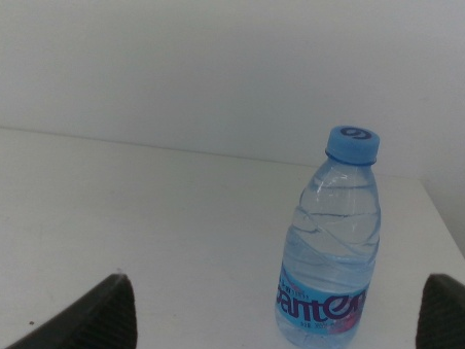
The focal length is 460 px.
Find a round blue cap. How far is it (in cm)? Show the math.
Location: (353, 143)
Edges: (328, 140), (377, 151)
Size in pixels = √((377 − 328)² + (151 − 140)²) = 50 px
True size ≈ 3.0 cm
Depth = focal length × true size ÷ size in pixels = 460 × 3.0 ÷ 50 = 27.6 cm
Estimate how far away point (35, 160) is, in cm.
57.7
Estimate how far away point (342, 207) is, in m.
0.299
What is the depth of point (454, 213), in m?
0.680
